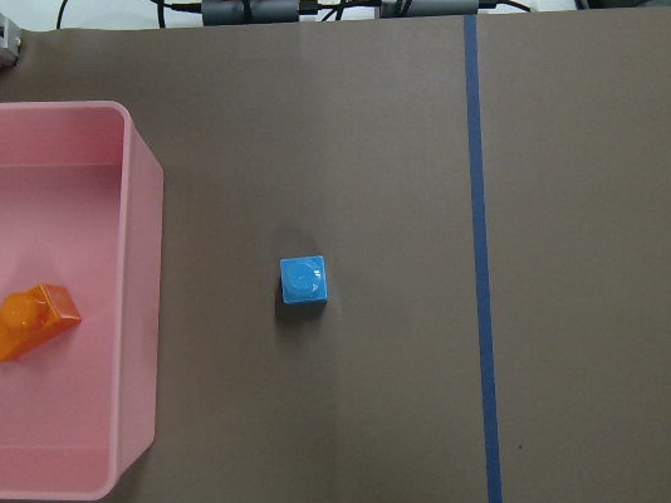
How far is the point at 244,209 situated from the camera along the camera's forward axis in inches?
18.16

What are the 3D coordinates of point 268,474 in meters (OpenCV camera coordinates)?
(-0.050, 0.166, 0.431)

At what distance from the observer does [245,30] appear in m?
0.484

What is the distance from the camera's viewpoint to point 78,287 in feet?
1.482

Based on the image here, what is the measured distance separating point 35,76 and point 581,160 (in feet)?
1.476

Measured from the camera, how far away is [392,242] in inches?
17.95

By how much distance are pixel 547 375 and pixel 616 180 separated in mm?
163

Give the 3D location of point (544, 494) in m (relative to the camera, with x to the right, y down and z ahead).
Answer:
(0.153, 0.178, 0.427)

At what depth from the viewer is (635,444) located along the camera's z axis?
1.416 ft

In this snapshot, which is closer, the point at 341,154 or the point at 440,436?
the point at 440,436

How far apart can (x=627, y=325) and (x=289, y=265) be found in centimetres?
26.1

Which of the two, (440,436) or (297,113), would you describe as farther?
(297,113)

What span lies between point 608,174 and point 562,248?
0.071 metres

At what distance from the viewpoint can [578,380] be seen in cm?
43.9

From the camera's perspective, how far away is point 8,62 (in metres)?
0.470

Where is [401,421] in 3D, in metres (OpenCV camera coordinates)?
(0.049, 0.128, 0.436)

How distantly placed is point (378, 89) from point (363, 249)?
13.2 centimetres

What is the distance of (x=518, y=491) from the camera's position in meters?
0.428

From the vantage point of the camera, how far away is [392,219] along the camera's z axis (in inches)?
18.06

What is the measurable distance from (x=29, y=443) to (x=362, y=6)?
49.2cm

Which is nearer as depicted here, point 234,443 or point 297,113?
point 234,443
